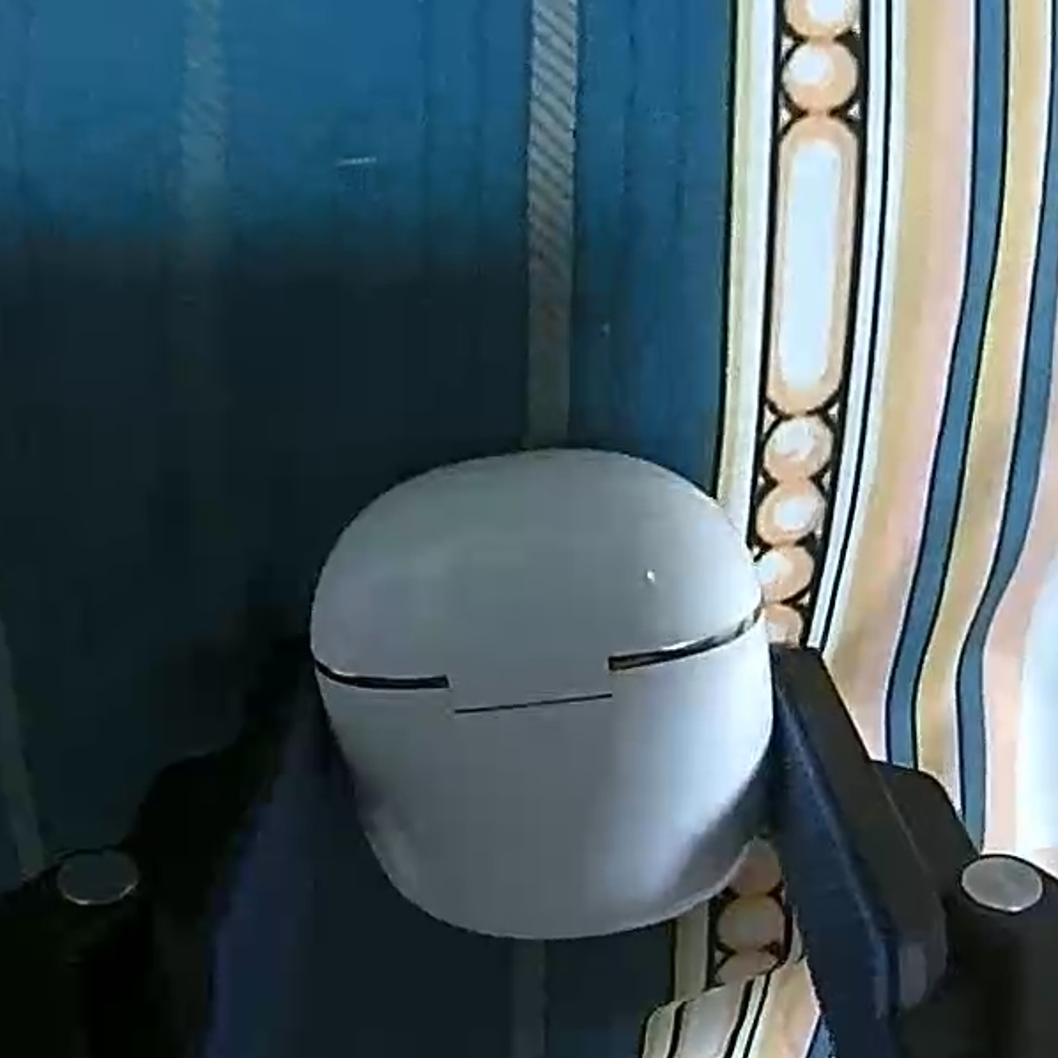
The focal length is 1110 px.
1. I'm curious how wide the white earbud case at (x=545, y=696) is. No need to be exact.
The estimated width of the white earbud case at (x=545, y=696) is 4cm.
